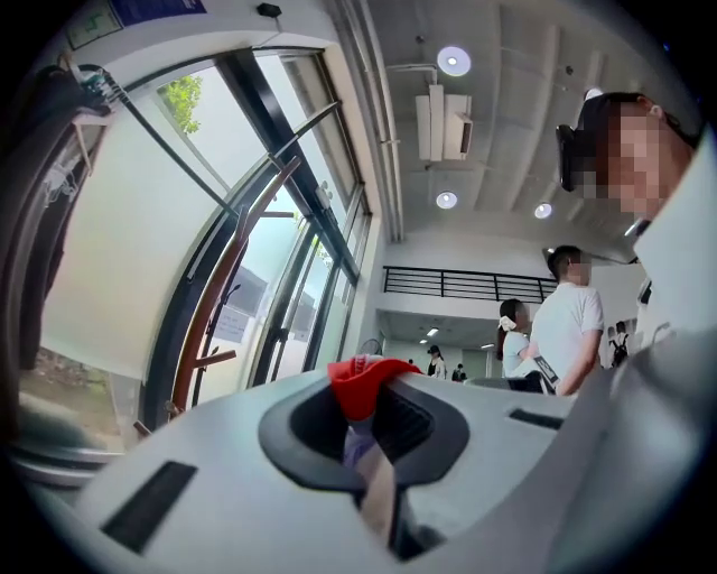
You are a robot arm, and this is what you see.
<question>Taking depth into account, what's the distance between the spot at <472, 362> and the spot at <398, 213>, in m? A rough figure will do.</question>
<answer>6.25 meters.</answer>
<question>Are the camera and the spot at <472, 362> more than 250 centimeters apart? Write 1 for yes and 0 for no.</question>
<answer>1</answer>
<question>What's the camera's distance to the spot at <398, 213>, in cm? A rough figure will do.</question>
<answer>449 centimeters.</answer>
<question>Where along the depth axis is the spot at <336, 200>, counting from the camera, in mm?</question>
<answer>2786 millimeters.</answer>
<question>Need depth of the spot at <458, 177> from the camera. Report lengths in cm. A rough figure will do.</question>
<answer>406 centimeters.</answer>
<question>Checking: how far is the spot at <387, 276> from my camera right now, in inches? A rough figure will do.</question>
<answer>191 inches.</answer>
